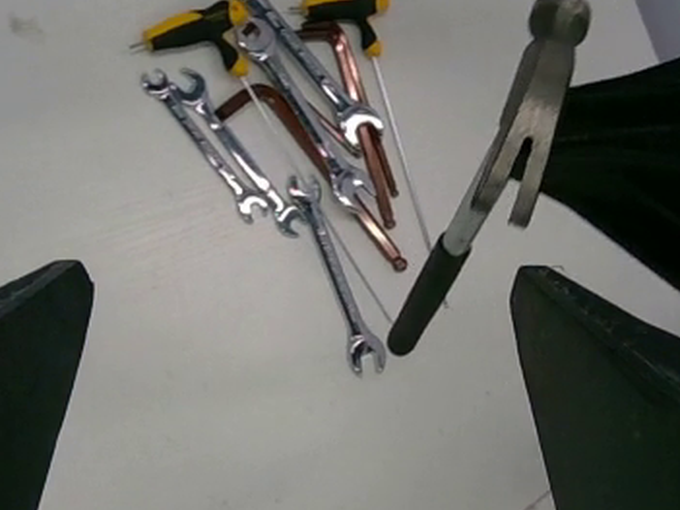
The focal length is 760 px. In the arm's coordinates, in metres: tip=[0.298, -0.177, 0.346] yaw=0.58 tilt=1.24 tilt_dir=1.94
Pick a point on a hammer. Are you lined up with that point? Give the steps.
Hammer: pixel (487, 187)
Spot straight below the gripper: (7, 371)
Error right in the picture: about 0.074 m
Error up in the picture: about 0.038 m
Picture right, in the arm's axes = (cos(yaw), sin(yaw)) = (cos(0.58), sin(0.58)) = (0.836, 0.548)
Picture up, in the arm's axes = (-sin(yaw), cos(yaw)) = (-0.548, 0.836)
Move = error right * picture right + error up * picture up = 0.074 * (0.836, 0.548) + 0.038 * (-0.548, 0.836) = (0.041, 0.072) m
Goal = tip + move = (0.298, -0.177) + (0.041, 0.072) = (0.339, -0.105) m
Distance to move = sqrt(0.041^2 + 0.072^2) = 0.083 m
Lined up (within 0.02 m)? 0.083 >= 0.02, so no
